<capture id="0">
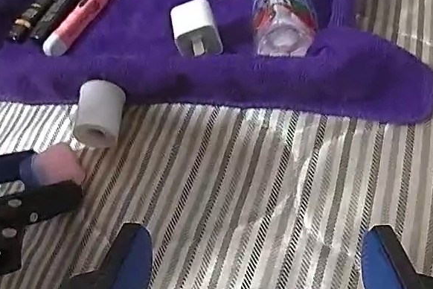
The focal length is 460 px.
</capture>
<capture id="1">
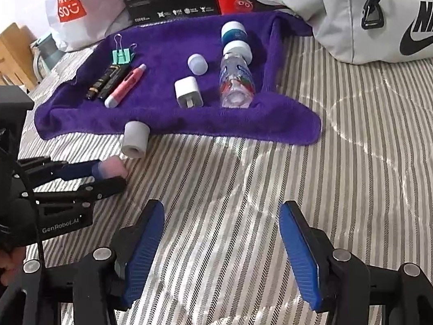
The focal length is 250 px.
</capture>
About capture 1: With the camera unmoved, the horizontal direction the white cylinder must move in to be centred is right.
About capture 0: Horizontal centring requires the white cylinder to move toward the right.
